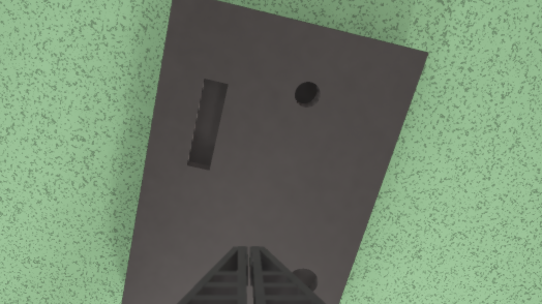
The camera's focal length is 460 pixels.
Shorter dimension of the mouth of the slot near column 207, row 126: 0.013 m
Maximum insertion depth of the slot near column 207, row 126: 0.009 m
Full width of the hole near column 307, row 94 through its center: 0.014 m
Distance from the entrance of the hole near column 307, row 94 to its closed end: 0.013 m
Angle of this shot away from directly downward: 16 deg
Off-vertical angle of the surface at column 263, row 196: 90 deg
